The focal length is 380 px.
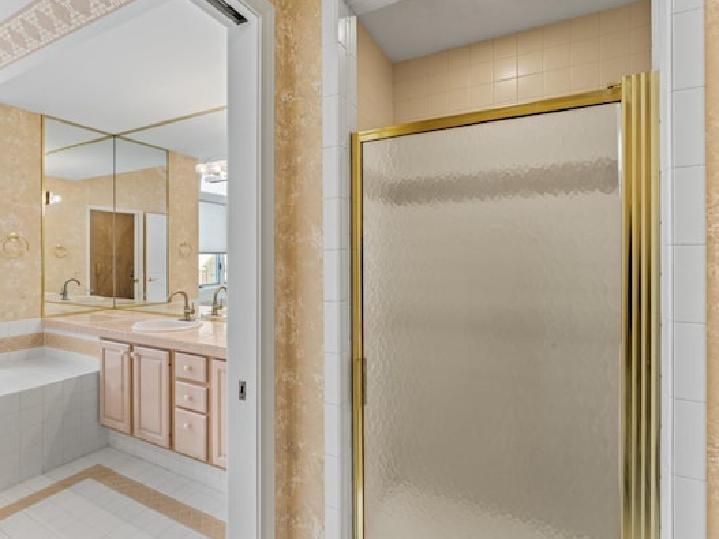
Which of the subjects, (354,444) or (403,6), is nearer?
(354,444)

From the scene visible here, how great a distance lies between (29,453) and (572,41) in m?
3.90

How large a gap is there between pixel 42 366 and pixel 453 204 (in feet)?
10.5

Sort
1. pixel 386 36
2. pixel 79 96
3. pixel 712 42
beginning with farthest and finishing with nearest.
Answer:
1. pixel 79 96
2. pixel 386 36
3. pixel 712 42

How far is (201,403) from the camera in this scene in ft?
6.79

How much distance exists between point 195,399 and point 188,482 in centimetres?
62

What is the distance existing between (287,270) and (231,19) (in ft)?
2.56

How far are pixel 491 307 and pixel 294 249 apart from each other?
0.63m

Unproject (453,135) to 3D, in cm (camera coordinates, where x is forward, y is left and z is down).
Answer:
(109, -27, -38)

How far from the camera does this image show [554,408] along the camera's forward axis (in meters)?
0.99

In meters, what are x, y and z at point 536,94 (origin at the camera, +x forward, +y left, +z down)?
(2.14, -0.98, -0.97)

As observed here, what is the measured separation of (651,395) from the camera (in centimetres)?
88

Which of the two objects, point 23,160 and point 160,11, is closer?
point 160,11

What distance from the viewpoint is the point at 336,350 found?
3.83 feet

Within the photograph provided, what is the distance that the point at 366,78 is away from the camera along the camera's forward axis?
2.01 m

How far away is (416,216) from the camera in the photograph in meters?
1.15

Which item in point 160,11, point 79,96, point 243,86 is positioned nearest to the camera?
point 243,86

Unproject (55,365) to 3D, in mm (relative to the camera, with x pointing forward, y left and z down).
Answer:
(2790, 2264, 708)

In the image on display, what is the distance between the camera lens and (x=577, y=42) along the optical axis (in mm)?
2045

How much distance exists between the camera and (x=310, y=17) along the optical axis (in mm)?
1206

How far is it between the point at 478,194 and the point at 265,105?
0.69m

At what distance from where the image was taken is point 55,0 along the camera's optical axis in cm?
185
